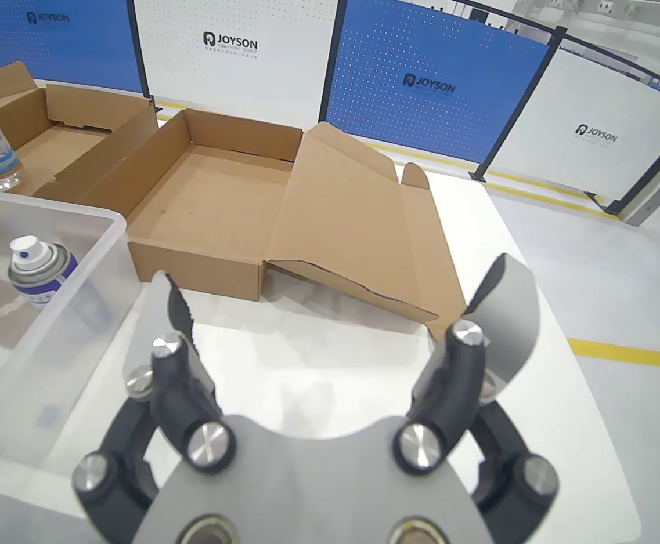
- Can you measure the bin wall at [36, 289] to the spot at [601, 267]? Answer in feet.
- 8.6 ft.
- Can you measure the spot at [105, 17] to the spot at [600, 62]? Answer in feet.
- 11.7 ft.
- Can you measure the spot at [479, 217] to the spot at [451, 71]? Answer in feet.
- 6.5 ft.
